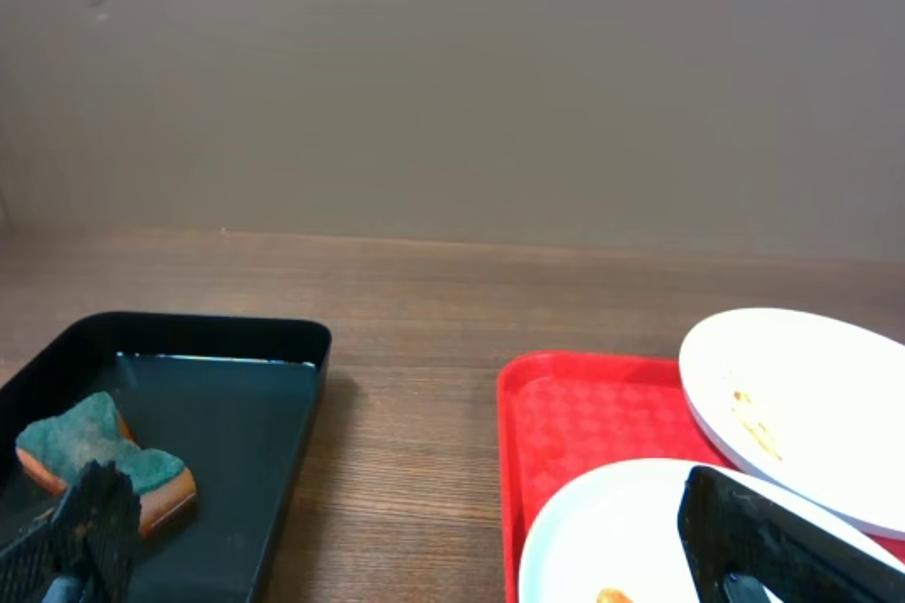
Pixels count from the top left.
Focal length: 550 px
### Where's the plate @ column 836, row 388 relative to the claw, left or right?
right

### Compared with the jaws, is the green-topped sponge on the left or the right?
left

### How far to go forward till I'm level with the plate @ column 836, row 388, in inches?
9.5

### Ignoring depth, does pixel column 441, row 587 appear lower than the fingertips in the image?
yes

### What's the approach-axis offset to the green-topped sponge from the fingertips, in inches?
6.3

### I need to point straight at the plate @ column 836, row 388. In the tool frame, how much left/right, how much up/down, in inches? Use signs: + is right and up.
[11.7, -5.7]

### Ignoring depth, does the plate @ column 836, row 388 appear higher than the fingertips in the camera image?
yes

